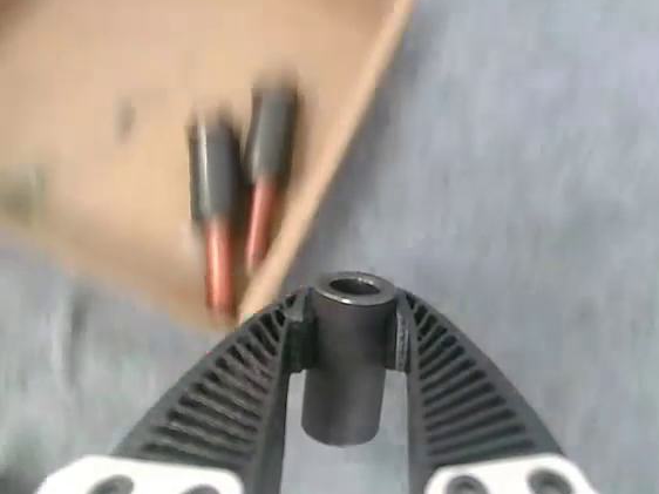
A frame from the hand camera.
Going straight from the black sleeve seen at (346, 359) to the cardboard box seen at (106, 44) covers 20.1 centimeters.
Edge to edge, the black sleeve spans 1.7 centimeters.
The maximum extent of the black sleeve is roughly 3.8 centimeters.
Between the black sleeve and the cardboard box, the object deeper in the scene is the cardboard box.
